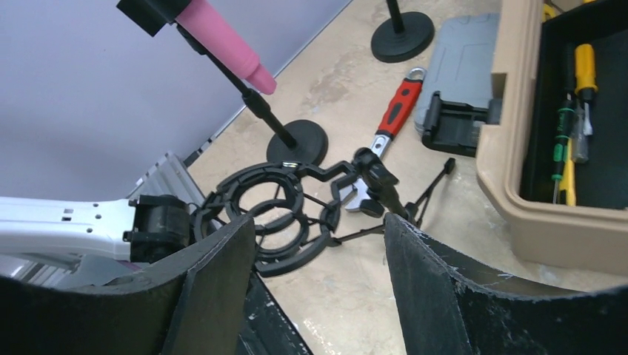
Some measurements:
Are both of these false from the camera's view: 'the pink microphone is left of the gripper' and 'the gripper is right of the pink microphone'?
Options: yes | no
no
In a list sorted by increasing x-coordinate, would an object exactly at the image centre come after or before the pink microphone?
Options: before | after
after
